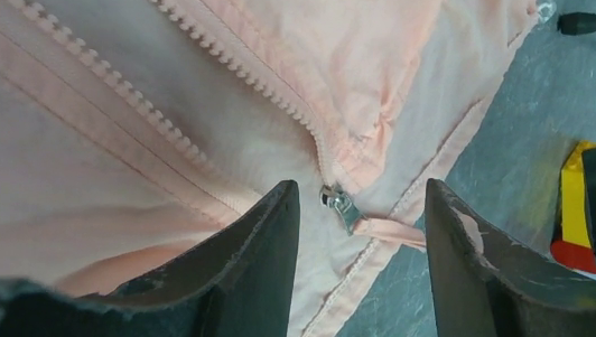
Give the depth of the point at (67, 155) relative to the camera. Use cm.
12.4 centimeters

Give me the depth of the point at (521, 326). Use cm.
5.4 centimeters

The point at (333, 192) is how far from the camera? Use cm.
20.3 centimeters

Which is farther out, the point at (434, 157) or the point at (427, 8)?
the point at (434, 157)

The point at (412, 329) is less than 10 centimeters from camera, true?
no

